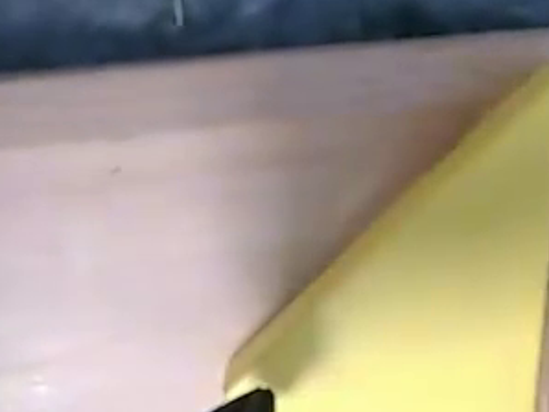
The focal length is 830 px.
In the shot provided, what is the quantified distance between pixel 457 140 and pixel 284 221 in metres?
0.029

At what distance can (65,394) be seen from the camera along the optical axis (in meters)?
0.136

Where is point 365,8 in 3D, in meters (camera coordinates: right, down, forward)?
(0.013, -0.029, 0.122)

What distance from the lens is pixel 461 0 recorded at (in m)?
0.122

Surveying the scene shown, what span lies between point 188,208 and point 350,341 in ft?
0.105

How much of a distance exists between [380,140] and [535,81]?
24 millimetres

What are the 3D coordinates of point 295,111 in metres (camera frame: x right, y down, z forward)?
(0.003, -0.013, 0.119)

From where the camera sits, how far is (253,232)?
0.130 m

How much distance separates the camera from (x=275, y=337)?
0.422ft

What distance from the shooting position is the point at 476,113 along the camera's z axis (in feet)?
0.404

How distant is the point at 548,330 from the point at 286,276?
0.045 m

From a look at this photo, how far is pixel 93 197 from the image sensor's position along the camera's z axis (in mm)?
127

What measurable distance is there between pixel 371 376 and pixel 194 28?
59mm

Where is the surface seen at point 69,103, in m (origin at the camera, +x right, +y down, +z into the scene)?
(-0.028, -0.014, 0.117)

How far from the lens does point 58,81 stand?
11.6 centimetres

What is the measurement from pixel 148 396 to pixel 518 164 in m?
0.070

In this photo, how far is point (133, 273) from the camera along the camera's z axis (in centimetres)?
13.1

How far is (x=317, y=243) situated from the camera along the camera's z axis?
0.130 metres
